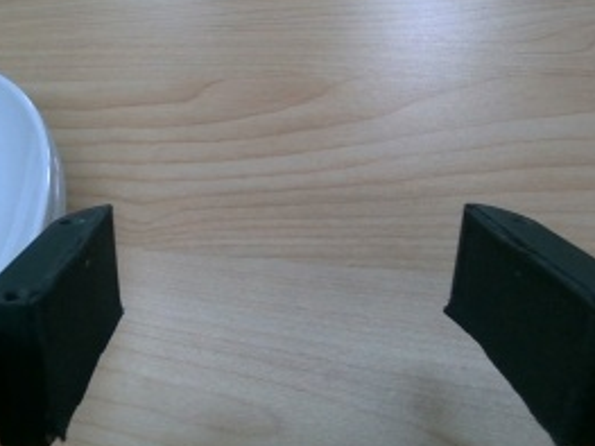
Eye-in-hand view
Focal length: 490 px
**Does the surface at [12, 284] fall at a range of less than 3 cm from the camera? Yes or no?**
no

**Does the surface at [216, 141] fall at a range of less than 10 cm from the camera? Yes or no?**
no

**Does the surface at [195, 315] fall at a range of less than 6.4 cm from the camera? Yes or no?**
no

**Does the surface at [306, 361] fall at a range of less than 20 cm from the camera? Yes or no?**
yes

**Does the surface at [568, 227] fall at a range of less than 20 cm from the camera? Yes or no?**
yes

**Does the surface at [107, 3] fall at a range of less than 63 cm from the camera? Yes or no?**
yes

